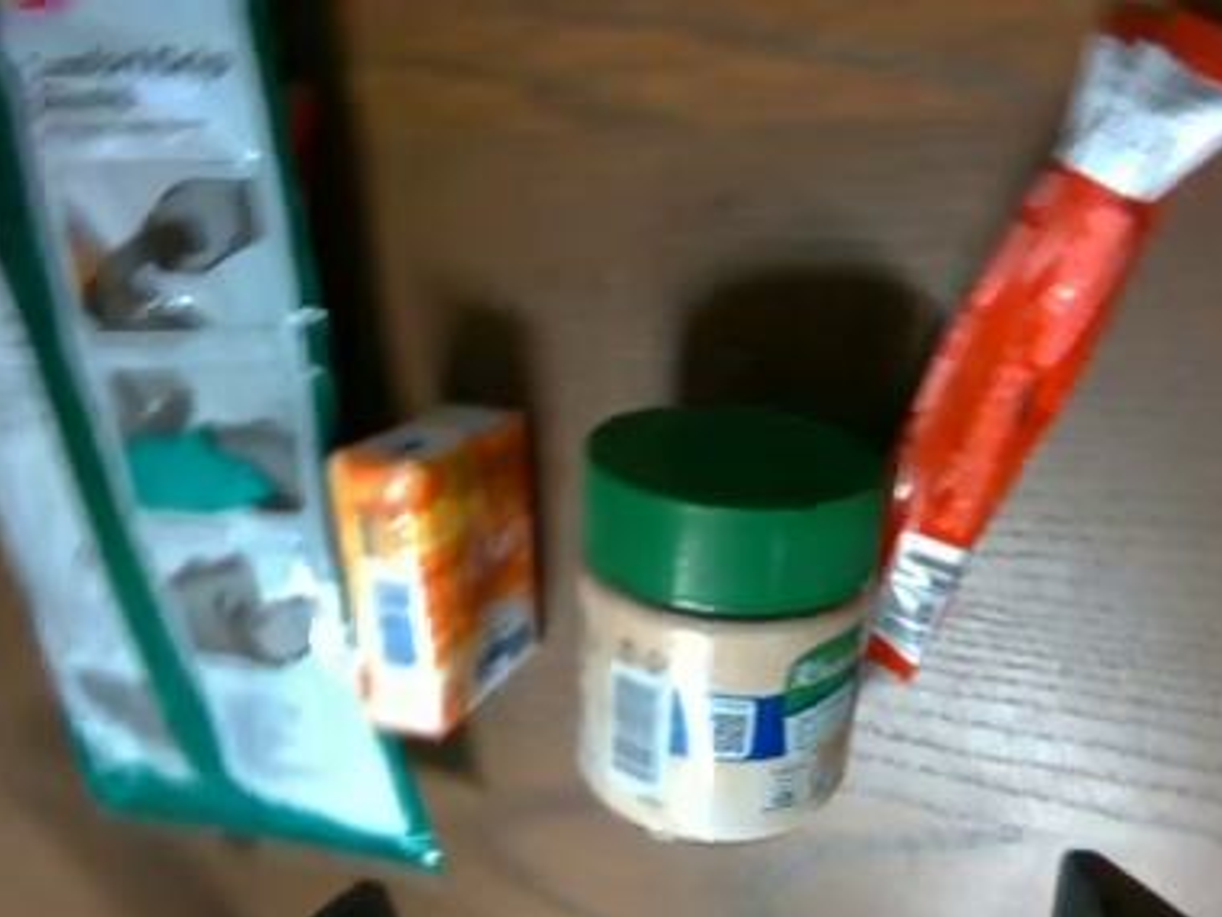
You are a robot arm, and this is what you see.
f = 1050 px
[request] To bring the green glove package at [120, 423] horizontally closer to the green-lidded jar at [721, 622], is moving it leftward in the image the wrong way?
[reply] yes
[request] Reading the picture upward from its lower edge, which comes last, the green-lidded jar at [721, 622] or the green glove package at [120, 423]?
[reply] the green glove package
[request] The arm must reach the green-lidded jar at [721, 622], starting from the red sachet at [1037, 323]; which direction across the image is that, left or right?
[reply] left
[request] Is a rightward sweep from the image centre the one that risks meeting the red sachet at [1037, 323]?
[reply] yes
